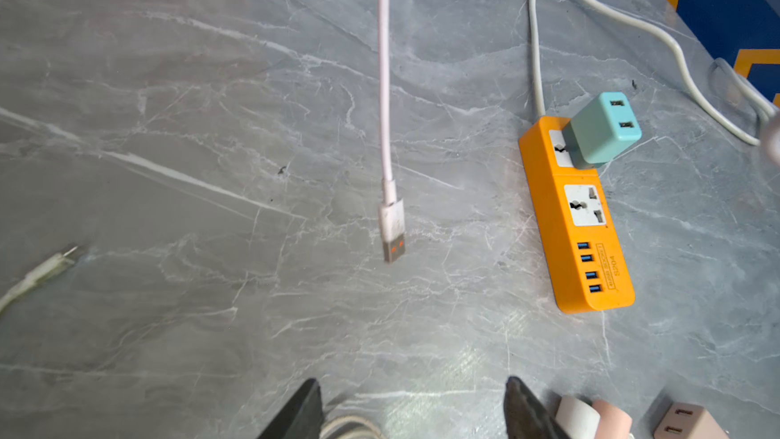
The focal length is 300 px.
Would shoving the power strip leftward bring it closer to the middle of the picture?
[a] yes [b] no
a
Which way, left or right, should the robot turn its wrist to bring the power strip to the middle of the picture?
[a] left [b] right
b
For the quickest grab of the teal charger block at 606,129, should the gripper parked at the left or right edge of the picture be used?
[a] left [b] right
b
